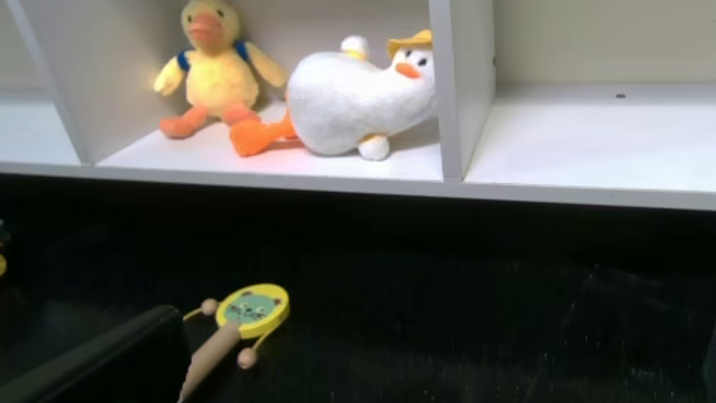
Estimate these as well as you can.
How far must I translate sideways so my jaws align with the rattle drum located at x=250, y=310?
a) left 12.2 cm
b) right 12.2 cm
a
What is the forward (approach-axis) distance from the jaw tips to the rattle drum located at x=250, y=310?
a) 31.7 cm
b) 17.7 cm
b
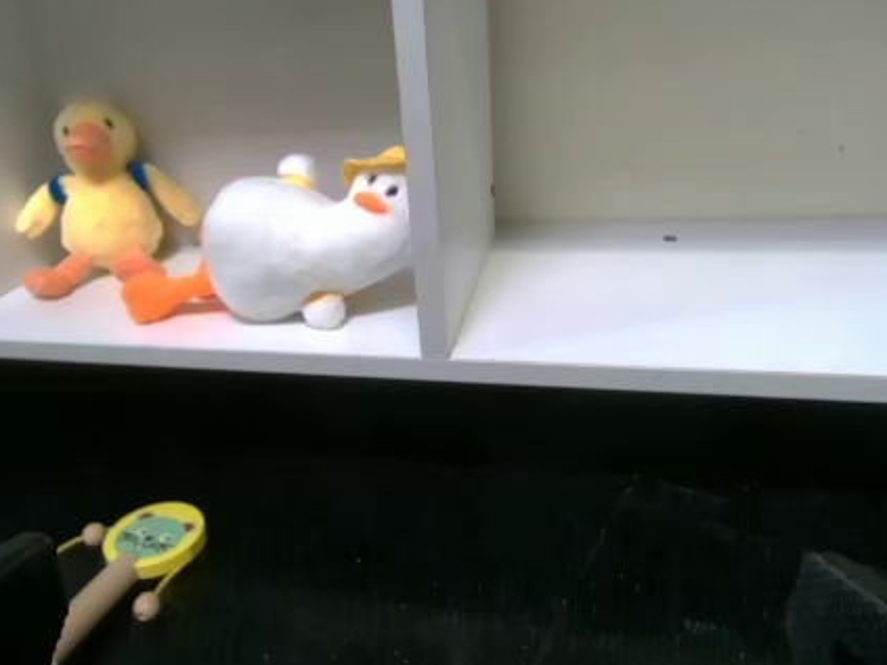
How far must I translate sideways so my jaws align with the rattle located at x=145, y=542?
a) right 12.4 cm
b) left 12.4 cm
b
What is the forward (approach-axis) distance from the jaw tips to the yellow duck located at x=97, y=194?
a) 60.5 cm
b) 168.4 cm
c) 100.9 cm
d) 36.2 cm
d
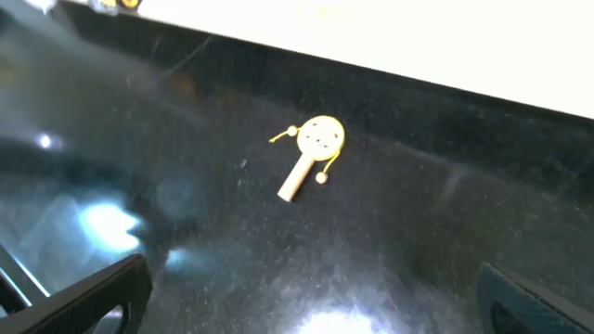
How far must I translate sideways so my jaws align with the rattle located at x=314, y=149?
right 1.6 cm
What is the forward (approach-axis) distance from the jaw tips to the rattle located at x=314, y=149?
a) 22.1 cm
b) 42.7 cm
a
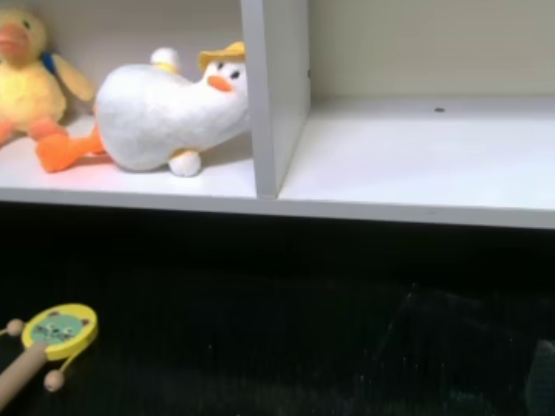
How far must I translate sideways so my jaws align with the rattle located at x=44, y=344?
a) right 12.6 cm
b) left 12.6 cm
b
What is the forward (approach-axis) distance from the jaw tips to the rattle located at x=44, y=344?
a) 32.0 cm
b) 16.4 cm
b
